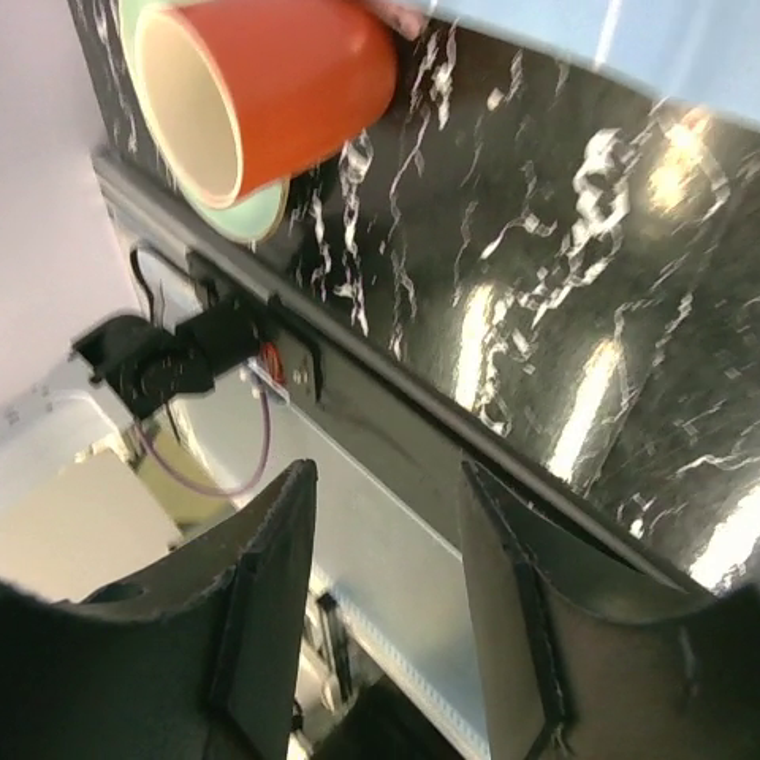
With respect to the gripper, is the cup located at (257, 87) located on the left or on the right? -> Left
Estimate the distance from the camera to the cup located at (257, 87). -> 248 millimeters
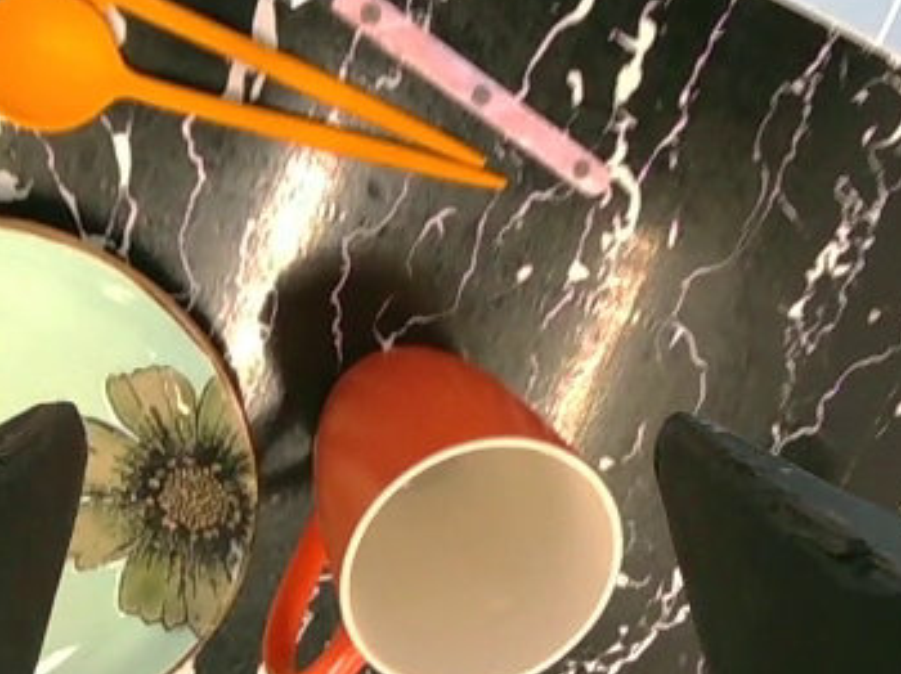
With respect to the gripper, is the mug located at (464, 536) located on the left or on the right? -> Right
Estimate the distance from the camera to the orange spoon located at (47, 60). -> 296 millimeters
